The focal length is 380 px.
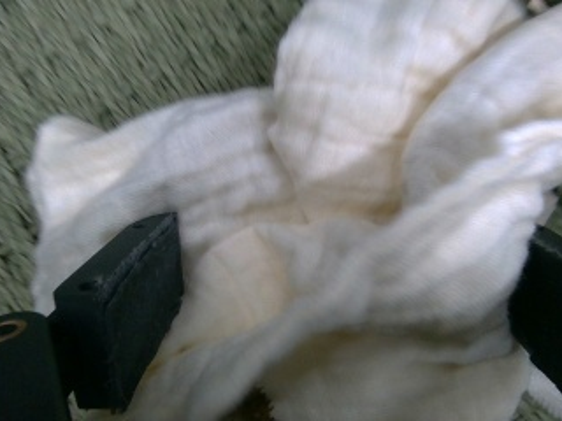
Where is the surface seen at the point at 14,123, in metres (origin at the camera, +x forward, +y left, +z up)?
(0.128, 0.087, 0.029)

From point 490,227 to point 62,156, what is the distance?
0.11 metres

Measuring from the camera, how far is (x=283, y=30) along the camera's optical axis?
0.13 m

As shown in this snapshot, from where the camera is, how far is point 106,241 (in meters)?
0.10

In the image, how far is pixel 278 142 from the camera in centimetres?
9.8

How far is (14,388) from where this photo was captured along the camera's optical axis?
5.1 centimetres

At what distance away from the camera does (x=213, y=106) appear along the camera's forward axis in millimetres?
103

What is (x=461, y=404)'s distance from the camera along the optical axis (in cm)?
7.9

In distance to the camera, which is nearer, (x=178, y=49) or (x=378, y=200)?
(x=378, y=200)

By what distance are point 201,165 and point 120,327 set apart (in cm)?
4.5

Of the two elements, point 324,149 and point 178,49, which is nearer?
point 324,149

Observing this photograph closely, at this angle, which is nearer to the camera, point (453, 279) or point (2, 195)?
point (453, 279)

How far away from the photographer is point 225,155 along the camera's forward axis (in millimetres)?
100

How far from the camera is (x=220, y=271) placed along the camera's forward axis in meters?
0.10

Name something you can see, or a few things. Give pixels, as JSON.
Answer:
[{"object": "white cloth", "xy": [346, 218]}]

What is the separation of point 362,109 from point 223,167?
0.125 ft

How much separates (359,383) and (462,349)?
0.95 inches

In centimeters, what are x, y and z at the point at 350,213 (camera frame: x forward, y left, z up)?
(9.5, -1.7, -0.1)
